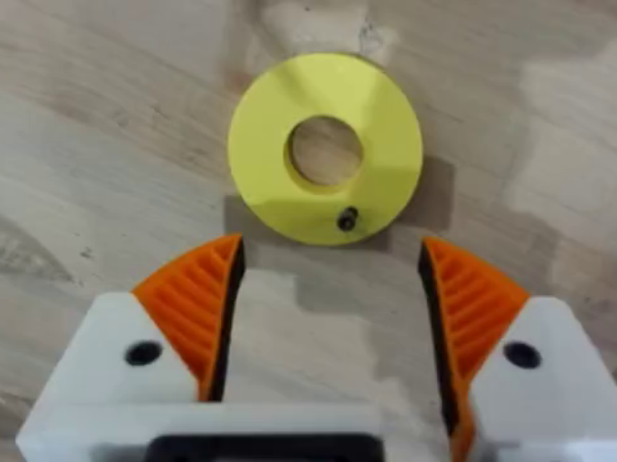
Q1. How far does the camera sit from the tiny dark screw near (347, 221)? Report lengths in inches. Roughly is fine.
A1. Approximately 9 in

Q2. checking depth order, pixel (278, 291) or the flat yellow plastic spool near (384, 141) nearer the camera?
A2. The flat yellow plastic spool near (384, 141)

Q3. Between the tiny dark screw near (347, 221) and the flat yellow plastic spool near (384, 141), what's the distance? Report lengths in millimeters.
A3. Approximately 41 mm

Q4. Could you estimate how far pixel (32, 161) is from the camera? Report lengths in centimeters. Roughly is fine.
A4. Approximately 25 cm

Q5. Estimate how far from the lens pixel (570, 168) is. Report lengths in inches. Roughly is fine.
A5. Approximately 9 in

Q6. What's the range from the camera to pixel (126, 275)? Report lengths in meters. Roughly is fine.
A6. Approximately 0.27 m

